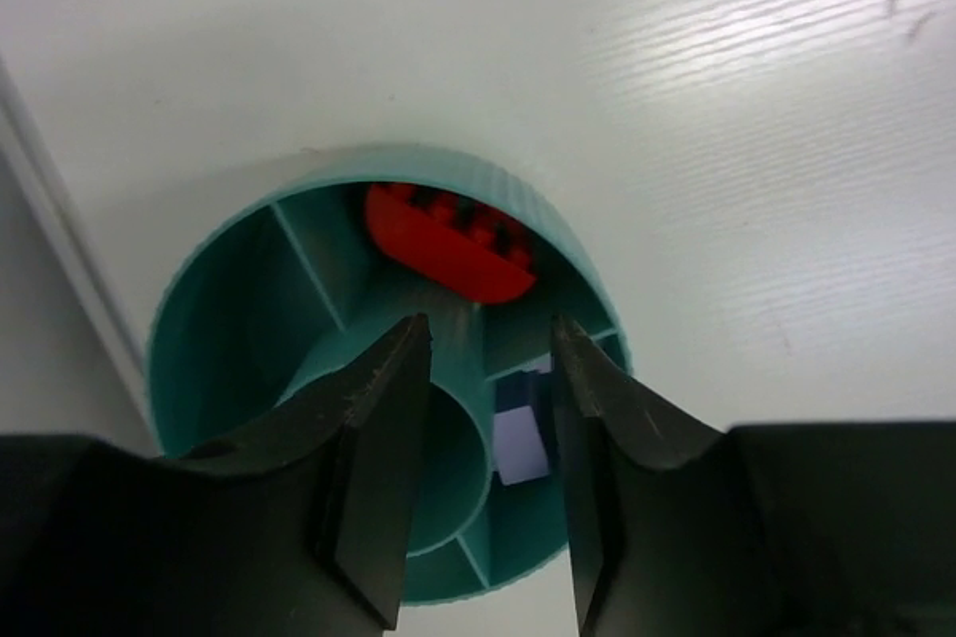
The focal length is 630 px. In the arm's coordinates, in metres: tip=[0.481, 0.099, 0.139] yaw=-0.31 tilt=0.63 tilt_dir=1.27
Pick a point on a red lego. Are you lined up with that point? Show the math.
Red lego: pixel (450, 241)
Going straight down, the gripper lands at: (497, 265)
Offset right in the image ≈ -0.015 m
Offset up in the image ≈ 0.008 m
Image right, in the arm's axes = (cos(yaw), sin(yaw)) = (cos(-0.31), sin(-0.31)) = (0.952, -0.305)
Image up, in the arm's axes = (-sin(yaw), cos(yaw)) = (0.305, 0.952)
Move = offset right × image right + offset up × image up = -0.015 × (0.952, -0.305) + 0.008 × (0.305, 0.952) = (-0.012, 0.012) m
Target = tip + move = (0.481, 0.099) + (-0.012, 0.012) = (0.469, 0.111) m
Length of the move = √((-0.012)² + 0.012²) = 0.017 m
Lined up (within 0.02 m)? 0.017 < 0.02, so yes
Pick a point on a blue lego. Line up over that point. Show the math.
Blue lego: pixel (523, 441)
Going straight down, the gripper lands at: (497, 265)
Offset right in the image ≈ 0.009 m
Offset up in the image ≈ -0.070 m
Image right, in the arm's axes = (cos(yaw), sin(yaw)) = (cos(-0.31), sin(-0.31)) = (0.952, -0.305)
Image up, in the arm's axes = (-sin(yaw), cos(yaw)) = (0.305, 0.952)
Move = offset right × image right + offset up × image up = 0.009 × (0.952, -0.305) + (-0.070) × (0.305, 0.952) = (-0.013, -0.069) m
Target = tip + move = (0.481, 0.099) + (-0.013, -0.069) = (0.468, 0.030) m
Length of the move = √((-0.013)² + (-0.069)²) = 0.070 m
Lined up to begin with (within 0.02 m)? 0.070 ≥ 0.02, so no
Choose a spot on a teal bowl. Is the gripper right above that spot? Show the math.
Teal bowl: pixel (206, 303)
Going straight down, the gripper lands at: (497, 265)
Offset right in the image ≈ -0.097 m
Offset up in the image ≈ -0.011 m
Image right, in the arm's axes = (cos(yaw), sin(yaw)) = (cos(-0.31), sin(-0.31)) = (0.952, -0.305)
Image up, in the arm's axes = (-sin(yaw), cos(yaw)) = (0.305, 0.952)
Move = offset right × image right + offset up × image up = -0.097 × (0.952, -0.305) + (-0.011) × (0.305, 0.952) = (-0.096, 0.019) m
Target = tip + move = (0.481, 0.099) + (-0.096, 0.019) = (0.385, 0.118) m
Length of the move = √((-0.096)² + 0.019²) = 0.098 m
Lined up (within 0.02 m)? 0.098 ≥ 0.02, so no
